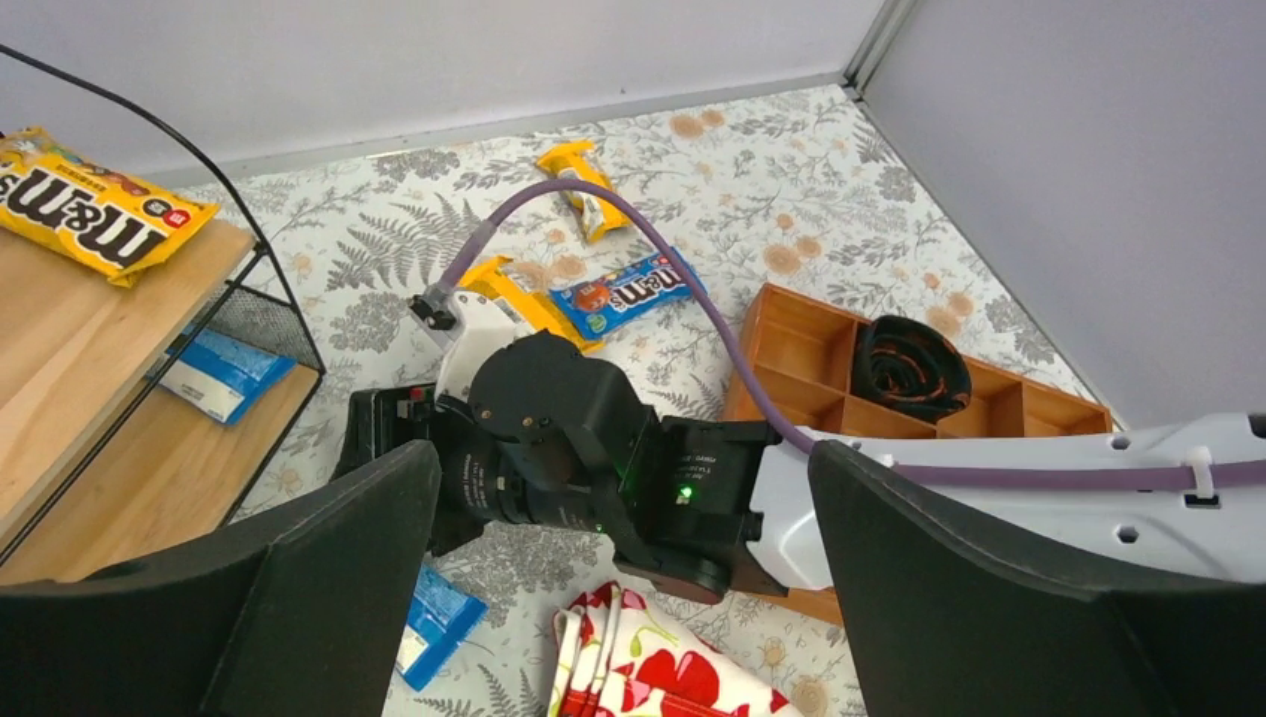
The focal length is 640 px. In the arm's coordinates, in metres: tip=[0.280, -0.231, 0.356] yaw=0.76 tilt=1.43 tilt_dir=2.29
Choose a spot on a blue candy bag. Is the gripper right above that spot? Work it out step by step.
Blue candy bag: pixel (603, 302)
Going straight down, the gripper lands at: (521, 650)
Error right in the image ≈ 0.045 m
Error up in the image ≈ 0.281 m
Image right, in the arm's axes = (cos(yaw), sin(yaw)) = (cos(0.76), sin(0.76)) = (0.725, 0.689)
Image up, in the arm's axes = (-sin(yaw), cos(yaw)) = (-0.689, 0.725)
Move = error right × image right + error up × image up = 0.045 × (0.725, 0.689) + 0.281 × (-0.689, 0.725) = (-0.161, 0.235) m
Target = tip + move = (0.280, -0.231) + (-0.161, 0.235) = (0.119, 0.004) m
Length of the move = √((-0.161)² + 0.235²) = 0.285 m
Lined up (within 0.02 m)? 0.285 ≥ 0.02, so no
